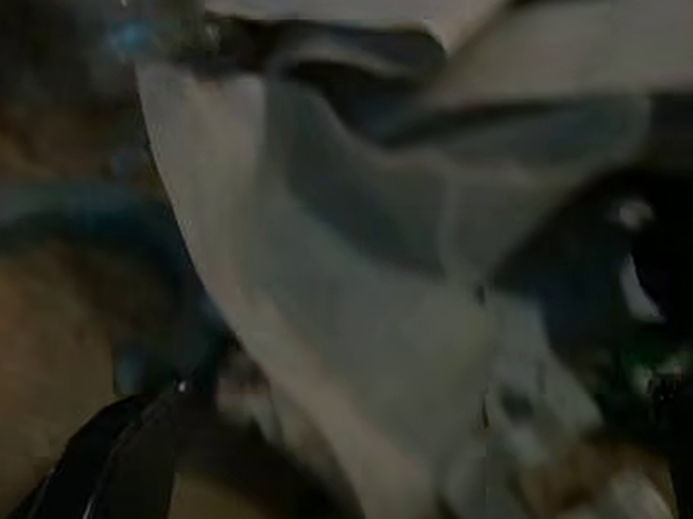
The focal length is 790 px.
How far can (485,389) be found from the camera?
0.157 m

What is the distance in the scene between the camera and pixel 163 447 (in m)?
0.093

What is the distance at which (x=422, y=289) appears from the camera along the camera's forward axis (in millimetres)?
155

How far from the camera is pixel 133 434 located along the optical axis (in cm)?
8.5

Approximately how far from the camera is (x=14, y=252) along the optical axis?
16.8cm
